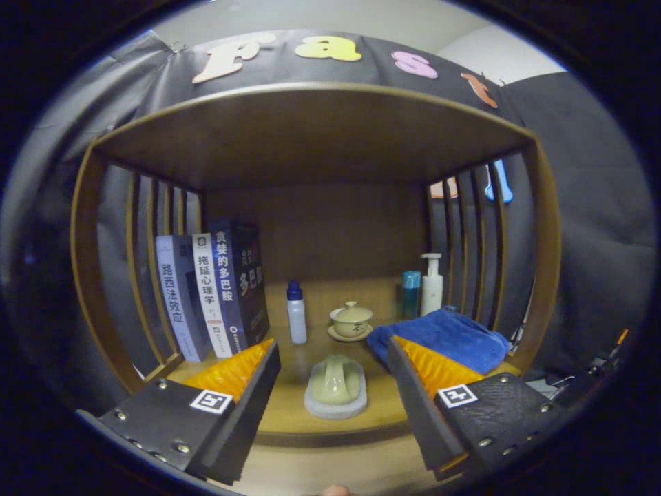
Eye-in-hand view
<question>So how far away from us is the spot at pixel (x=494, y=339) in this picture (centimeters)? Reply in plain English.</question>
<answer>Its depth is about 24.0cm.</answer>
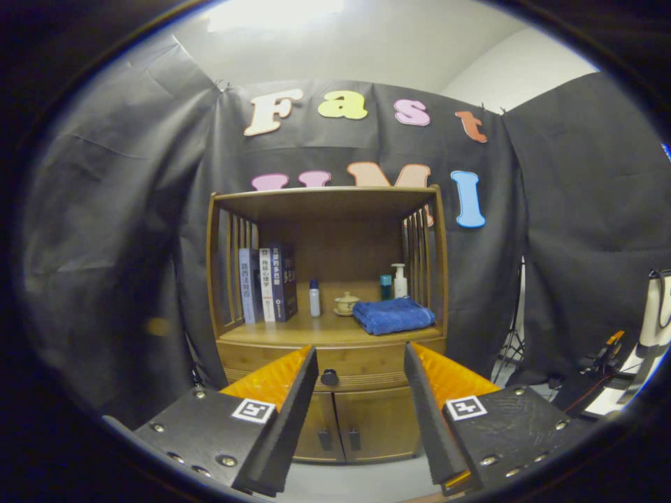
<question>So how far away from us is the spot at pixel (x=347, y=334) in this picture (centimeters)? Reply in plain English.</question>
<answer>Its depth is about 51.6cm.</answer>
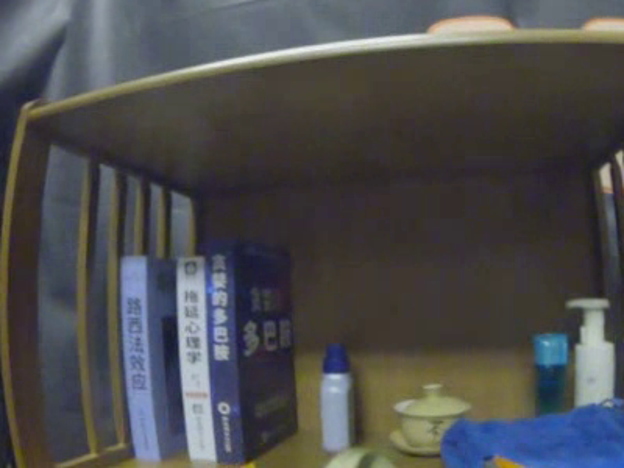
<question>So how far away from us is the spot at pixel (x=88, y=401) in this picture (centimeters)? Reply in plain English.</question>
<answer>Its depth is about 44.1cm.</answer>
